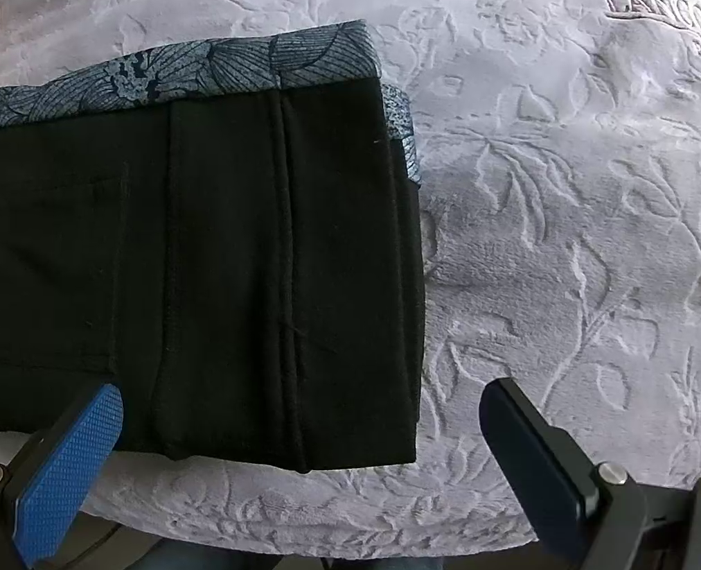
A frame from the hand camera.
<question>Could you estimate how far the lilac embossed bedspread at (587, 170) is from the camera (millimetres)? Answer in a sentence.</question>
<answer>The distance from the camera to the lilac embossed bedspread at (587, 170) is 195 mm.</answer>
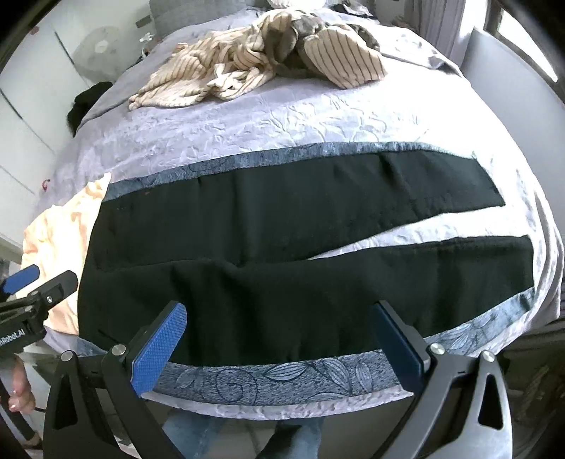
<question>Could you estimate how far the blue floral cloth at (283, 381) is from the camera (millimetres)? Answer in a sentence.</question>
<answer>The distance from the camera to the blue floral cloth at (283, 381) is 202 mm.</answer>
